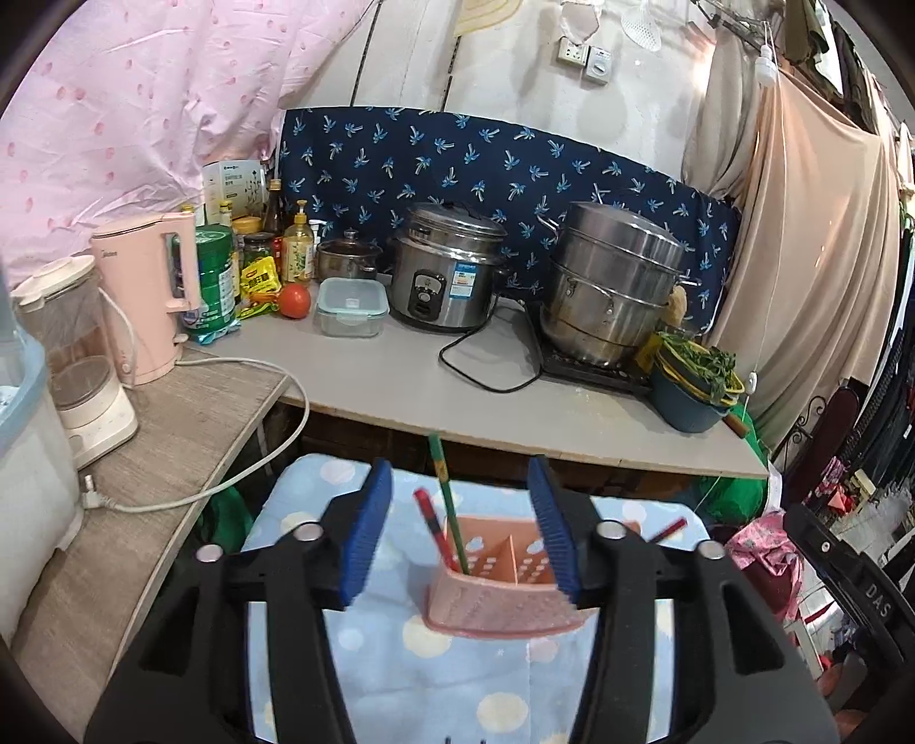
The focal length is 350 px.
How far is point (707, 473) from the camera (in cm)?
56.4
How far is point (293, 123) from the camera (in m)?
0.764
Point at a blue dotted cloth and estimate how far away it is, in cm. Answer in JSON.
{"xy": [401, 659], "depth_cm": 25.6}
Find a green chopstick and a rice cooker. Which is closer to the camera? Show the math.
Green chopstick: pixel (449, 498), depth ≈ 26.1 cm
Rice cooker: pixel (446, 269), depth ≈ 69.7 cm
Compare the depths: 26.1 < 69.7
Closer to the camera: green chopstick
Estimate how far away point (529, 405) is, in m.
0.624
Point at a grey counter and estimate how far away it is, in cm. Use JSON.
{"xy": [401, 384], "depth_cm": 59.8}
